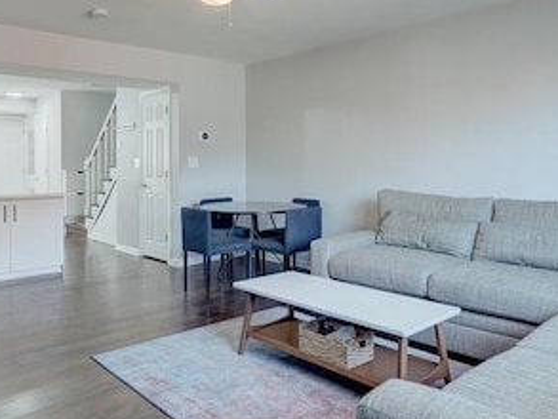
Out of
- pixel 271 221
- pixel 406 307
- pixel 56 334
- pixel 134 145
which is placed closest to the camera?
pixel 406 307

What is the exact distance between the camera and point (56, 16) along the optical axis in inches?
158

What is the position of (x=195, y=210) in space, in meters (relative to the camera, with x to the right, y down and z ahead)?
(-0.81, -0.02, 4.76)

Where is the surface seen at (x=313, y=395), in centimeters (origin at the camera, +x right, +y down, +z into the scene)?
(18, 98, 273)

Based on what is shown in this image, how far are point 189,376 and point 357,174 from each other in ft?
9.44

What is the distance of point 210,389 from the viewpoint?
279 cm

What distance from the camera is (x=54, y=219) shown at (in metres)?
5.44

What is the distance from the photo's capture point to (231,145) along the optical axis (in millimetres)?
6318

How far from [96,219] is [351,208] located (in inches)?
185

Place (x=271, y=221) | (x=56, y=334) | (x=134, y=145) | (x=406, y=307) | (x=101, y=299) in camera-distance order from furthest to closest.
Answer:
(x=134, y=145), (x=271, y=221), (x=101, y=299), (x=56, y=334), (x=406, y=307)

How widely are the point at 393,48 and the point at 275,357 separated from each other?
3.13 m

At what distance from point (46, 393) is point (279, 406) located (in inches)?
50.1

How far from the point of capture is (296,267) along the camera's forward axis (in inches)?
214

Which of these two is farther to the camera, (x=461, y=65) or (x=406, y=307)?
(x=461, y=65)

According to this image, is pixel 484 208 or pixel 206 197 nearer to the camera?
pixel 484 208

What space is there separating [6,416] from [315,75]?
4.26 m

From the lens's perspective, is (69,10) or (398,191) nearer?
(69,10)

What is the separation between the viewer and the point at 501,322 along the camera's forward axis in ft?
10.0

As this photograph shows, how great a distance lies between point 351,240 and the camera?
4.15 meters

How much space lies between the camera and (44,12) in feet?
12.8

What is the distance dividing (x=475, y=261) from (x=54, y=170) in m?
7.33

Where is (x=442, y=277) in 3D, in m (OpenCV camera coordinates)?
(1.10, 0.43, 3.33)

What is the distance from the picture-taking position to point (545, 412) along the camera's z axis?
167 cm
